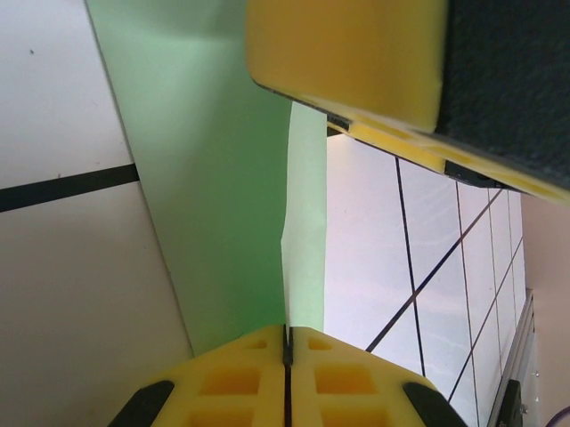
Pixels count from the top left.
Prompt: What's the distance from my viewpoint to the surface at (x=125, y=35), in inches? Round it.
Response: Around 3 in

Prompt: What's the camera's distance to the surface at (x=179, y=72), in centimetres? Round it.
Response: Around 9 cm

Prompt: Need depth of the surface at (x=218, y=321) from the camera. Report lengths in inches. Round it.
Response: Around 4 in

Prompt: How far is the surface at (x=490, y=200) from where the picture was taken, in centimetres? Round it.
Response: Around 35 cm

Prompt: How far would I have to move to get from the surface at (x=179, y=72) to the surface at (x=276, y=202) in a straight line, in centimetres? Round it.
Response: Around 4 cm

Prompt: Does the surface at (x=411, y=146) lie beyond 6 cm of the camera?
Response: Yes

